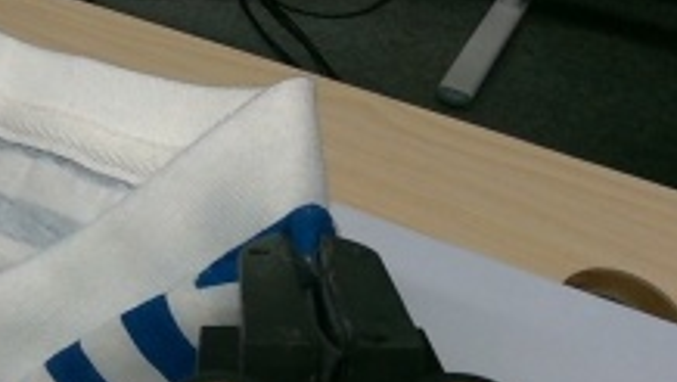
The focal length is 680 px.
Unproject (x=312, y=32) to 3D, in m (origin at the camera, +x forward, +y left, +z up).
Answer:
(1.494, 0.062, 0.339)

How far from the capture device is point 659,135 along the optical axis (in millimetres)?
1352

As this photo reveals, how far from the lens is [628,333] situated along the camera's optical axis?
0.238 meters

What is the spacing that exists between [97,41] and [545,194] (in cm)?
24.6

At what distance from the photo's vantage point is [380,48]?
1.477 metres

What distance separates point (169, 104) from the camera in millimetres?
143

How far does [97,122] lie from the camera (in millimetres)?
143

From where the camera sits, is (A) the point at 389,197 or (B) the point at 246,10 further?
(B) the point at 246,10

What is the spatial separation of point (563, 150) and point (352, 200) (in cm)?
107.7

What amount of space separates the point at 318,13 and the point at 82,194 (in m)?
1.461

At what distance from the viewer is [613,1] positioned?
1.666 m

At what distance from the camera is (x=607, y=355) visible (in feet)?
0.760

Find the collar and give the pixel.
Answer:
(104,228)

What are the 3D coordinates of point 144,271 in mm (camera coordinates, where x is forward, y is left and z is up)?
(109, 32, -13)

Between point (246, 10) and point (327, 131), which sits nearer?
point (327, 131)

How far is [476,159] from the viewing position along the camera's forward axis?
33.0cm

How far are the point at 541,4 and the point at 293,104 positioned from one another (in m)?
1.643

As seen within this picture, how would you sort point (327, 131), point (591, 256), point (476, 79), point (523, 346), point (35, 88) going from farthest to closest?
point (476, 79)
point (327, 131)
point (591, 256)
point (523, 346)
point (35, 88)
